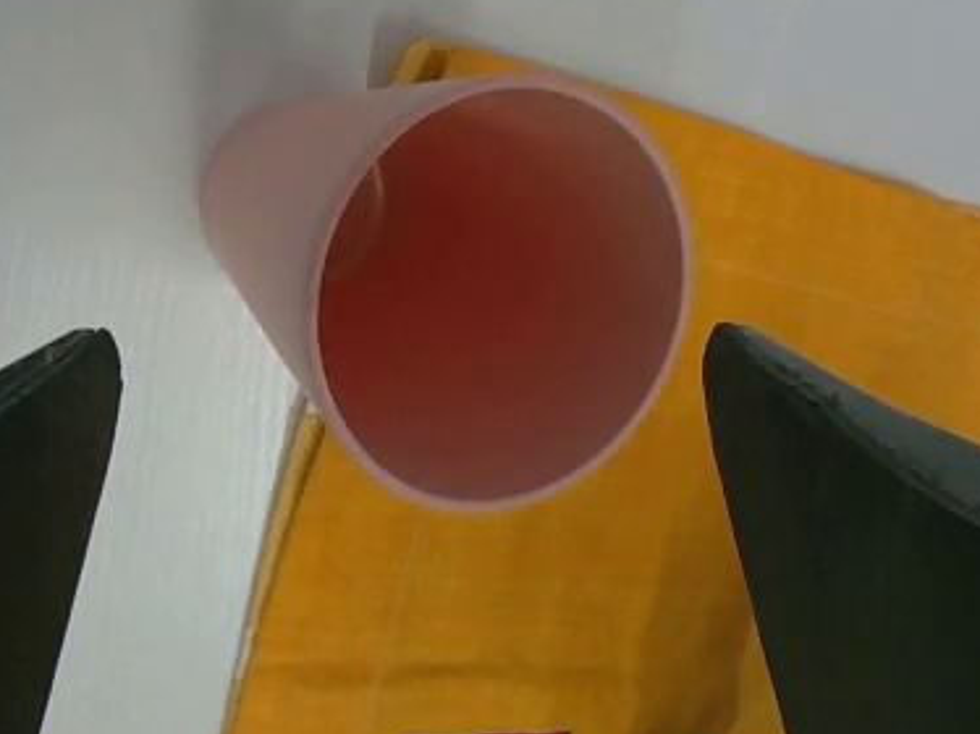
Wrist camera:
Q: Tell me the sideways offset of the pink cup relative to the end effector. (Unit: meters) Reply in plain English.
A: About 0.014 meters to the right, I think.
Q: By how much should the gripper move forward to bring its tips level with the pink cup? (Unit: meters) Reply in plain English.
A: Approximately 0.092 meters.
